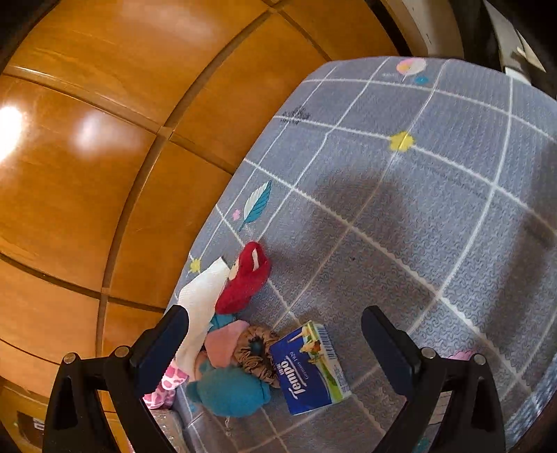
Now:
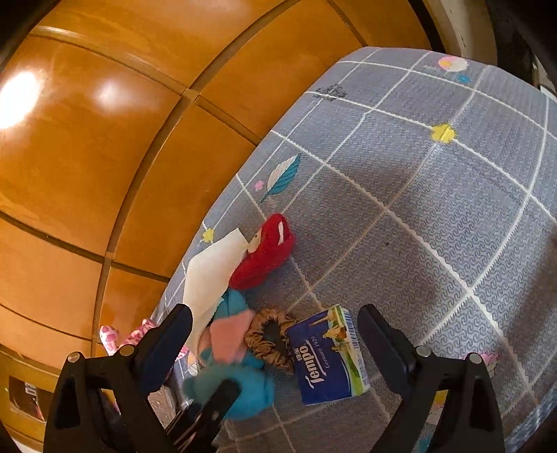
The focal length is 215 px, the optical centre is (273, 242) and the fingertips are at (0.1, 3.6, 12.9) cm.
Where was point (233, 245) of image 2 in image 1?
[217, 274]
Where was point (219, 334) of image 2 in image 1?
[212, 352]
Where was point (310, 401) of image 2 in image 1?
[296, 411]
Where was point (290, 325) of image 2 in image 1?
[273, 342]
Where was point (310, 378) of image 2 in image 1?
[293, 390]
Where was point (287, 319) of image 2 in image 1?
[271, 338]
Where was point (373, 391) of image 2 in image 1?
[355, 397]
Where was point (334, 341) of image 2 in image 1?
[309, 355]
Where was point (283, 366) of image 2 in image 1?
[269, 379]
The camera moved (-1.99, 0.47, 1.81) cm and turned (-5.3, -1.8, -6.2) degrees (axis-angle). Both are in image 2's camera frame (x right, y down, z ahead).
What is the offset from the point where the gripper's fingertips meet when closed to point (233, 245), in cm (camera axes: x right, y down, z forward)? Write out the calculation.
In image 1: (217, 274)
Lens distortion: too large to triangulate
Depth ≈ 29.6 cm
Right of the camera ≈ -5.7 cm
Down from the camera ≈ 0.4 cm
Offset = (right, down, depth) - fingertips = (-5.7, 0.4, 29.6) - (0.1, 3.6, 12.9) = (-5.8, -3.2, 16.7) cm
Would closing now pinch that exact spot? no
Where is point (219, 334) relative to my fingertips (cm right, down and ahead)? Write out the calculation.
In image 1: (212, 352)
Lens distortion: too large to triangulate
Depth ≈ 21.4 cm
Right of the camera ≈ -5.9 cm
Down from the camera ≈ 9.9 cm
Offset = (right, down, depth) - fingertips = (-5.9, 9.9, 21.4) - (0.1, 3.6, 12.9) = (-6.0, 6.3, 8.5) cm
Would closing now pinch that exact spot? no
